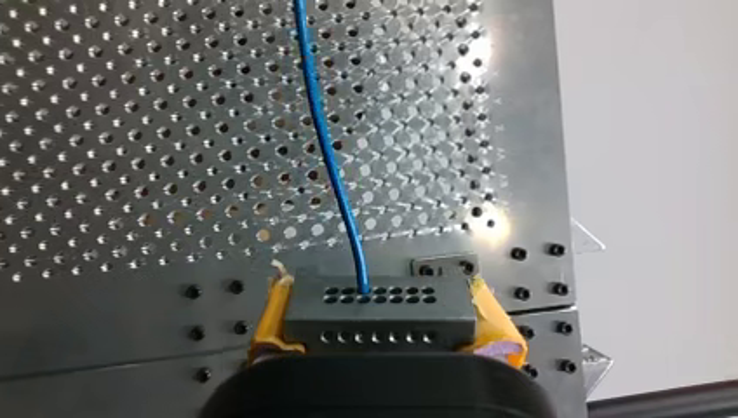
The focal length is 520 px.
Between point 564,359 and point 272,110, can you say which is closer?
point 272,110

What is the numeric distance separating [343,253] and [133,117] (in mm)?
177

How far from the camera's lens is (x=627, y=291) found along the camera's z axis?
16.81 inches

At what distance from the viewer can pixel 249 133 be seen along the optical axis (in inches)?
14.89

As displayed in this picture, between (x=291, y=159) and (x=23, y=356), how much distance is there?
0.767 feet

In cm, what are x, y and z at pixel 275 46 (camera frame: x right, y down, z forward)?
(-6.8, -12.7, 37.7)

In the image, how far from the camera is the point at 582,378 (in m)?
0.404

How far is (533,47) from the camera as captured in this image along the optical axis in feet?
1.294

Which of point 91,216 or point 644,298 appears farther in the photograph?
point 644,298

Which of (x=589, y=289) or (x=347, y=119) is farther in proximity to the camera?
(x=589, y=289)

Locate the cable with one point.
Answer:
(326, 131)

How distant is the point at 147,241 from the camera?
375 mm

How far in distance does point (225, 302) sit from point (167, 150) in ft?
0.380

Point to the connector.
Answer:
(380,307)

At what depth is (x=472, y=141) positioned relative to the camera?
1.288ft

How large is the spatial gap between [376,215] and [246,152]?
105 millimetres

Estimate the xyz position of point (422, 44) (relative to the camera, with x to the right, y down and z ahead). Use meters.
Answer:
(0.037, -0.132, 0.386)

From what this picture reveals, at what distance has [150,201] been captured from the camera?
0.374 meters

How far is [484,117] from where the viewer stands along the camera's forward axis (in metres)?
0.393
